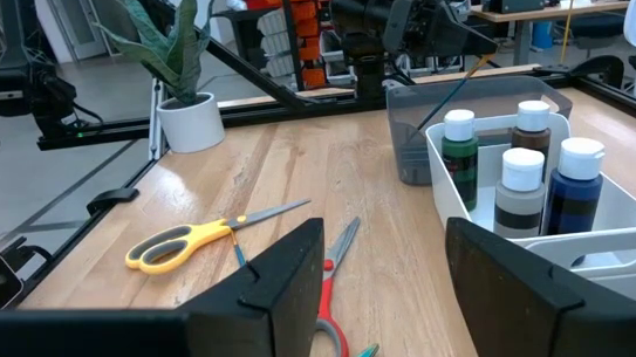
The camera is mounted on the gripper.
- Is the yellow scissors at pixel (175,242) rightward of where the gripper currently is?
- No.
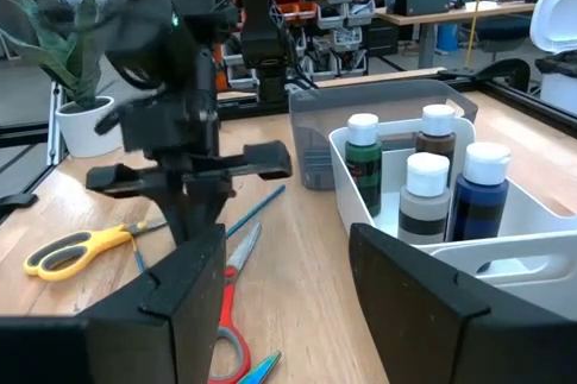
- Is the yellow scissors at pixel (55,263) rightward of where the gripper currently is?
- No.
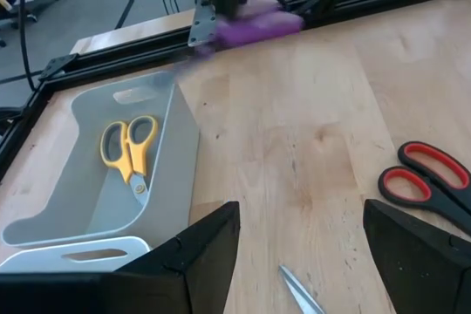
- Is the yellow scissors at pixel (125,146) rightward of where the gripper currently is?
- No.
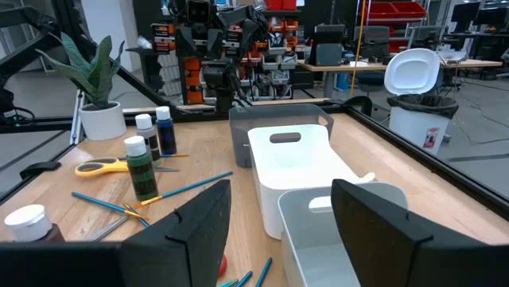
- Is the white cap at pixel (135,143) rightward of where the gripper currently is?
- No.
